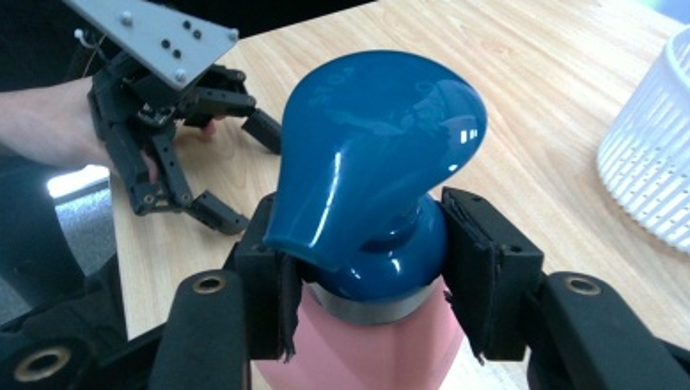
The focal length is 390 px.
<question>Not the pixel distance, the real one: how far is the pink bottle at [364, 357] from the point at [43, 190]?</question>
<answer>~36.6 cm</answer>
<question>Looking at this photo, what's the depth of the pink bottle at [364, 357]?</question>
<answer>Close to 8.8 cm.</answer>
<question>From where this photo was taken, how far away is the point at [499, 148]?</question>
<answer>It's roughly 32.1 cm from the lens.</answer>
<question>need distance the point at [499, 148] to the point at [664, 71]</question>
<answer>Around 11.5 cm, point to point.</answer>
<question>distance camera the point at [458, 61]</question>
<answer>Roughly 40.2 cm.</answer>
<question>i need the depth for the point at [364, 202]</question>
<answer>Looks like 6.0 cm.</answer>
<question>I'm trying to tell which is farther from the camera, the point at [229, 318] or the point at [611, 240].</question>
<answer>The more distant is the point at [611, 240].</answer>
